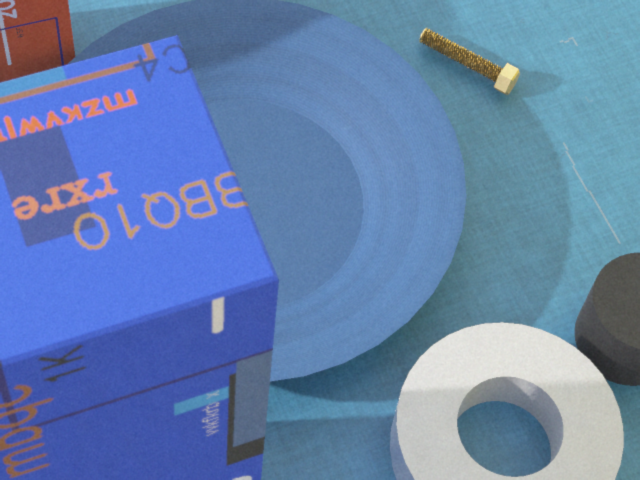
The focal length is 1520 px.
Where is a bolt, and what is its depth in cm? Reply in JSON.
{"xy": [472, 61], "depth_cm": 53.0}
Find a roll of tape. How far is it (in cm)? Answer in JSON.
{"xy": [518, 380], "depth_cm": 46.0}
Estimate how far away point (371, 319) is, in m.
0.467
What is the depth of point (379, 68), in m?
0.512
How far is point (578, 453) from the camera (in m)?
0.448
